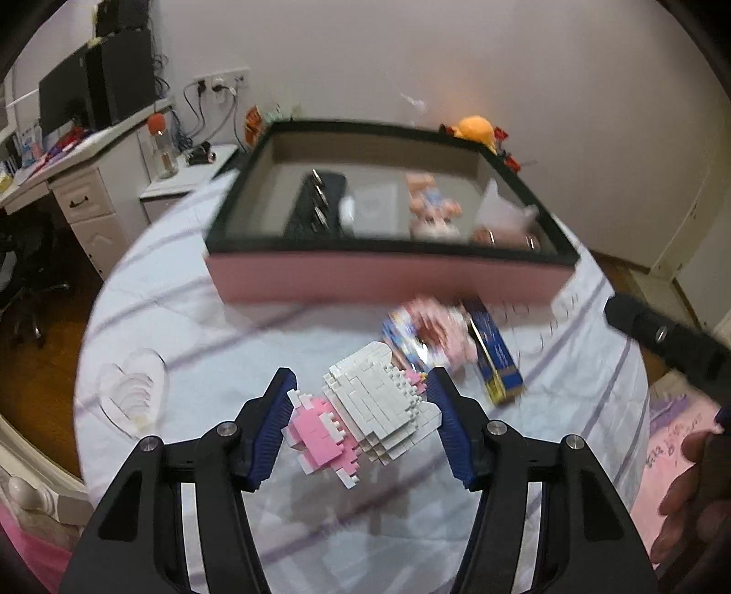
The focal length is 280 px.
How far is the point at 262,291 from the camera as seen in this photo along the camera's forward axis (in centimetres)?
18.0

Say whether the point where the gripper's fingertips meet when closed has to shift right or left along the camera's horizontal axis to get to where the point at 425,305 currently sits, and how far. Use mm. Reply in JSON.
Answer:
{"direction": "right", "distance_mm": 43}

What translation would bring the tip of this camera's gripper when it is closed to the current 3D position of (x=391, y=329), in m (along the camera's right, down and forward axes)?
(0.020, -0.018, 0.036)

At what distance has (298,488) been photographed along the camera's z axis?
0.12 m

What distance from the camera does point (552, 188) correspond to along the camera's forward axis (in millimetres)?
1180

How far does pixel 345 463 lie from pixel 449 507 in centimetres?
8.1

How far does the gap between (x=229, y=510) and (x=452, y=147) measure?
40.5 centimetres

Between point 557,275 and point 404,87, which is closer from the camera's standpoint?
point 557,275

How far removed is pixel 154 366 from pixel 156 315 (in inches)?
1.66

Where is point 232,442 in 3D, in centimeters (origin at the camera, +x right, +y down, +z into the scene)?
(-3.6, 4.1, 6.8)

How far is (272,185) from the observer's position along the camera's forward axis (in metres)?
0.28

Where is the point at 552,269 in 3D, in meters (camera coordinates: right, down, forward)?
(0.153, -0.024, 0.183)

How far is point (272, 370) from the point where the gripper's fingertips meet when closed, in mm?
59

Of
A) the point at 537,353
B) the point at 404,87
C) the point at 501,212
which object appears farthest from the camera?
the point at 404,87

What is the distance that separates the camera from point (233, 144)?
1.00m

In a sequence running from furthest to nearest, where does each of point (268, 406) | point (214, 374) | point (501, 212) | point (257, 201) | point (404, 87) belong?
point (404, 87), point (257, 201), point (501, 212), point (214, 374), point (268, 406)

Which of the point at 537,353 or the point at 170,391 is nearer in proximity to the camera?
the point at 170,391

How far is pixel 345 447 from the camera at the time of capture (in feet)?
0.30

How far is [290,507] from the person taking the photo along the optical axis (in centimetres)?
11.1

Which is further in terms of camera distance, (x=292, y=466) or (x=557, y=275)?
(x=557, y=275)

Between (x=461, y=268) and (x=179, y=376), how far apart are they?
0.20 meters

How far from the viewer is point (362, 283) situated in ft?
0.60

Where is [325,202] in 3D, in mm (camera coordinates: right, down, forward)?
(-28, -81, 221)

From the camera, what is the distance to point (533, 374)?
172mm

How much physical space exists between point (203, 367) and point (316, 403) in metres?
0.10

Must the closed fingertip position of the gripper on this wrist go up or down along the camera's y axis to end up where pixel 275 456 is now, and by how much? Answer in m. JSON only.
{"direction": "down", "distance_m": 0.018}

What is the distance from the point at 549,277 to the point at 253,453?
0.757ft
